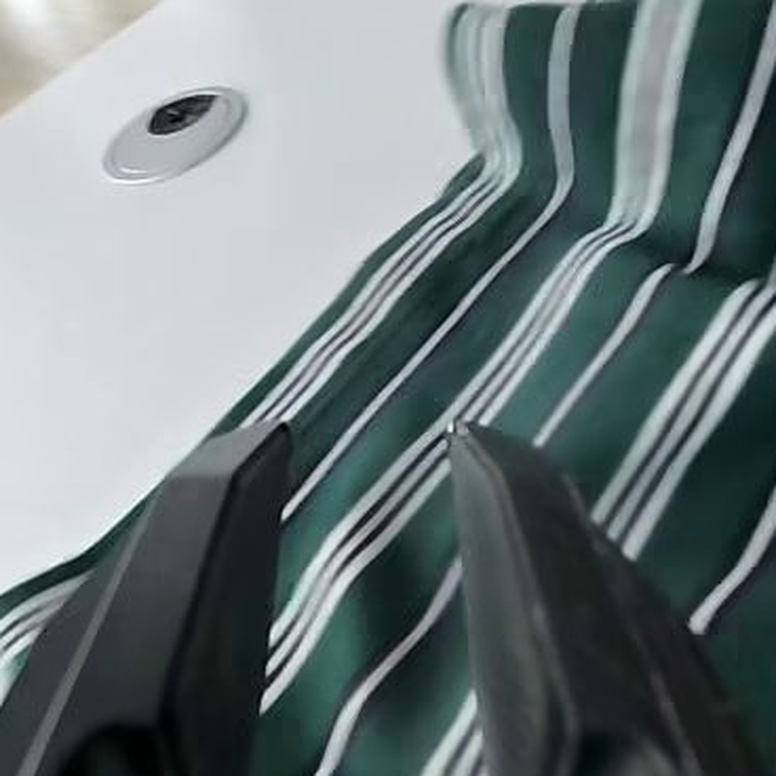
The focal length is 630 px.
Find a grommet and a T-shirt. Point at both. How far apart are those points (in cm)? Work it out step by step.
Grommet: at (176, 136), depth ≈ 25.0 cm
T-shirt: at (755, 247), depth ≈ 13.5 cm
Gap in the image plane ≈ 16.8 cm
Depth gap = 25.0 - 13.5 = 11.5 cm
Distance = sqrt(gap in the image plane^2 + depth gap^2) = sqrt(16.8^2 + 11.5^2) = 20.4 cm
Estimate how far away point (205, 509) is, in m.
0.07
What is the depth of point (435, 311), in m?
0.15
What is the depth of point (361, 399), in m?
0.14
